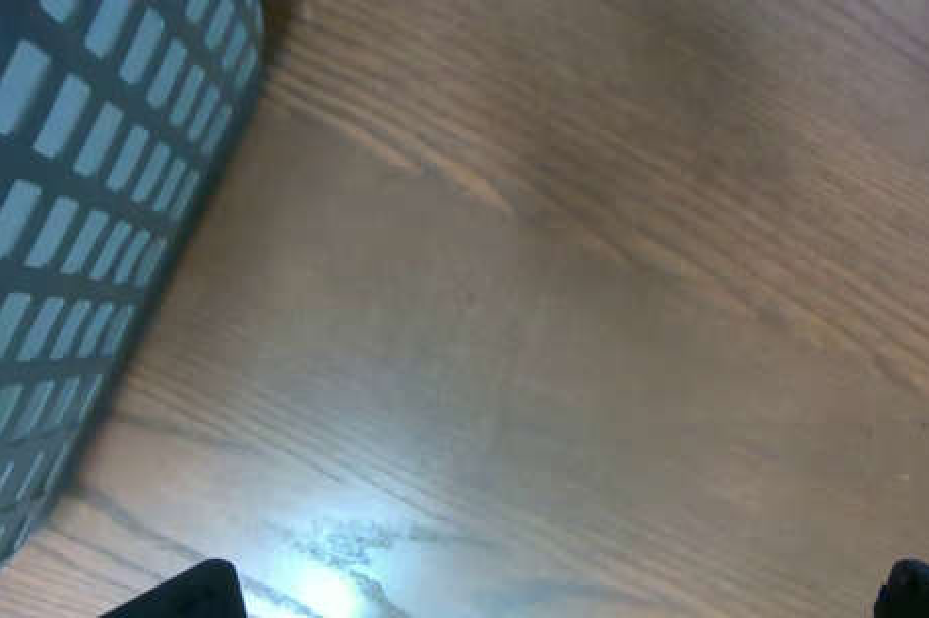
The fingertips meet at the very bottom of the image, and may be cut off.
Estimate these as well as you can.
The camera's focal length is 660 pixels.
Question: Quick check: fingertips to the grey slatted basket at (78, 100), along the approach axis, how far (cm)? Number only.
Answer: 15.9

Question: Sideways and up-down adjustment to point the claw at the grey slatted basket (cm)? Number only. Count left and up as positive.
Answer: 15.5, 5.7

